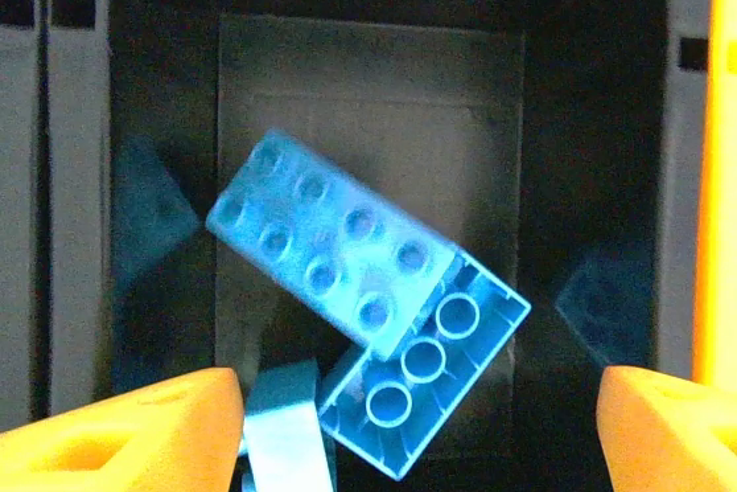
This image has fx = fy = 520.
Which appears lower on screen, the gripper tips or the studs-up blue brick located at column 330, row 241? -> The gripper tips are lower in the camera image.
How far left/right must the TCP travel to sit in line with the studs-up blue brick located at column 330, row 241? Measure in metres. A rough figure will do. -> 0.02m to the left, approximately.
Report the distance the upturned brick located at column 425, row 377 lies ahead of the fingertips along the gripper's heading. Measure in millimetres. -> Looks like 42mm.
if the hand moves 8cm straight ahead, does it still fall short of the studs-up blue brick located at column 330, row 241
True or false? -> False
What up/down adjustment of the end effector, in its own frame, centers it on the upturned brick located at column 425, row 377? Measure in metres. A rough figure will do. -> It's 0.04m down in the gripper's frame.
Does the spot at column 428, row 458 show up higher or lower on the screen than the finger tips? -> In the picture, the spot at column 428, row 458 appears lower than the finger tips.
